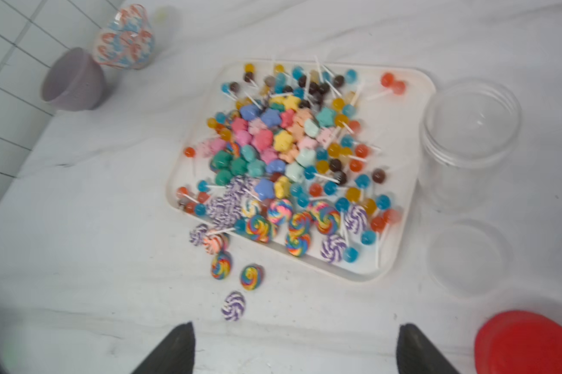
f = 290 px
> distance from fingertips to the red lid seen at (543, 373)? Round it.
20 cm
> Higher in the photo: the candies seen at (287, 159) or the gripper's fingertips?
the candies seen at (287, 159)
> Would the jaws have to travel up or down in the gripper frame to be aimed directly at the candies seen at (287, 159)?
down
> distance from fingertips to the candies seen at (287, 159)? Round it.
25 cm
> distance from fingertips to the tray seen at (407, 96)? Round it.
29 cm
